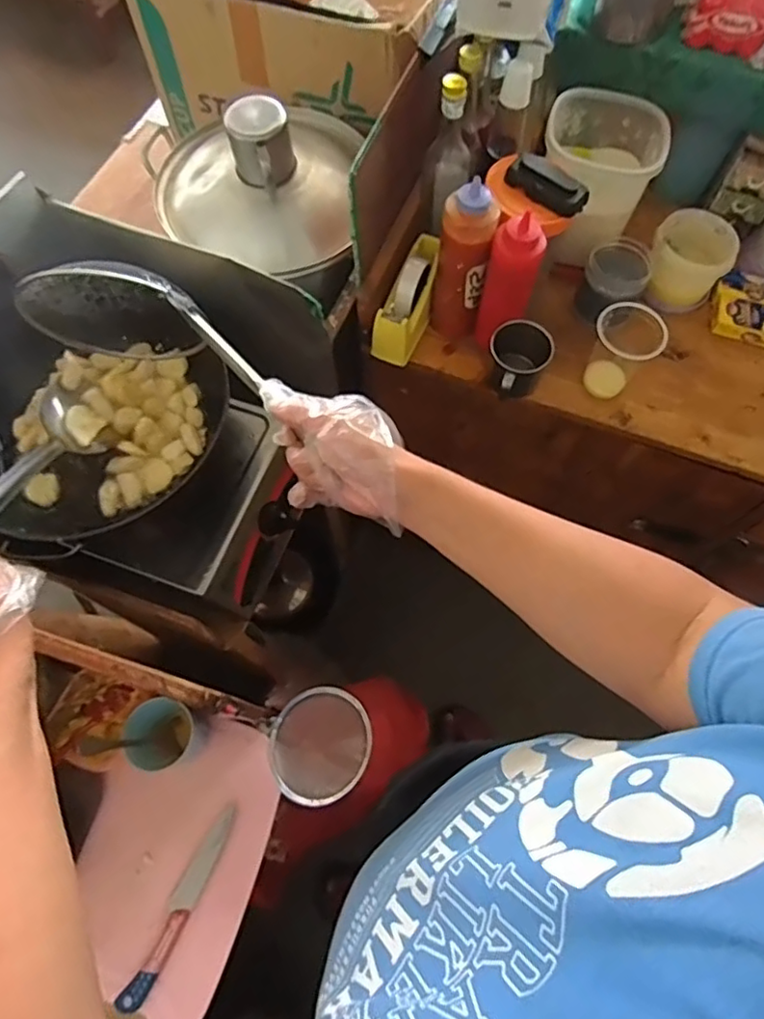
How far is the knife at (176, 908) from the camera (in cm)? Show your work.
Opposite edges: (234, 804), (123, 1014)
Physical size across the view ~ 26.2 cm
Apparent size = sqrt((234 - 123)**2 + (1014 - 804)**2) = 238 px
Focal length ~ 600 px
Distance from the camera = focal length * physical size / apparent size = 600 * 26.2 / 238 = 66.1 cm
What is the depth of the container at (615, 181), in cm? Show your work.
Opposite edges: (581, 87), (581, 268)
Physical size across the view ~ 26.5 cm
Apparent size = 268 - 87 = 181 px
Distance from the camera = focal length * physical size / apparent size = 600 * 26.5 / 181 = 87.8 cm
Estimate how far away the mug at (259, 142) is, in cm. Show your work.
Opposite edges: (250, 94), (269, 190)
Physical size across the view ~ 12.6 cm
Apparent size = sqrt((269 - 250)**2 + (190 - 94)**2) = 98 px
Distance from the camera = focal length * physical size / apparent size = 600 * 12.6 / 98 = 77.1 cm
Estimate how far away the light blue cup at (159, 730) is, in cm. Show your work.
Opposite edges: (120, 740), (200, 740)
Physical size across the view ~ 9.2 cm
Apparent size = 200 - 120 = 80 px
Distance from the camera = focal length * physical size / apparent size = 600 * 9.2 / 80 = 69.0 cm
